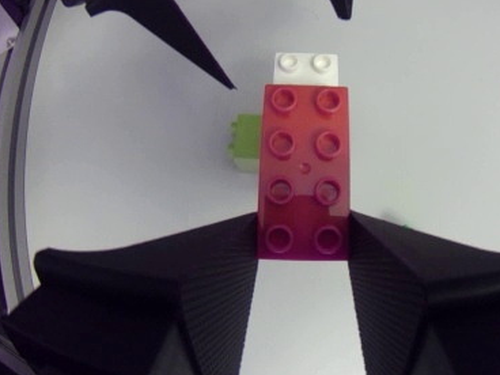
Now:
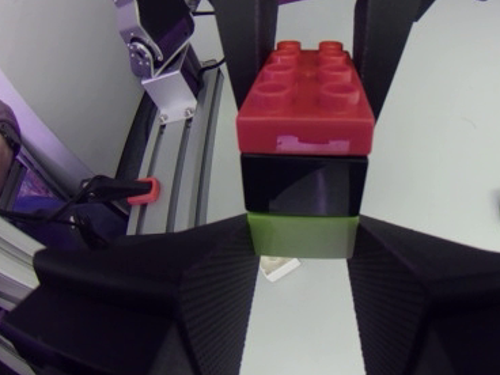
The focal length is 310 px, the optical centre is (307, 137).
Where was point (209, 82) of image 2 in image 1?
[35, 5]
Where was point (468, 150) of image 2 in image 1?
[304, 43]
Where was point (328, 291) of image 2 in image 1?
[131, 225]
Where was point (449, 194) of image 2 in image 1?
hidden
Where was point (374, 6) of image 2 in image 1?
moved
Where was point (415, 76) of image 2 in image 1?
out of view
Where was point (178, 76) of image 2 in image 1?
out of view
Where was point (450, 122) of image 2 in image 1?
[285, 13]
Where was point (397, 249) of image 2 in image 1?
on the gripper
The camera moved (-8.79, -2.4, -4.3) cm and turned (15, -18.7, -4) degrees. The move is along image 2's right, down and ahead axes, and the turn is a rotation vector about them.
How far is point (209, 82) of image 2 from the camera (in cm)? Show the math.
Match in image 1: (35, 5)
Lens distortion: too large to triangulate
Depth ≈ 41.3 cm
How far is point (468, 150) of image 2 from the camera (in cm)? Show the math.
Match in image 1: (304, 43)
Lens distortion: too large to triangulate
Depth ≈ 30.8 cm
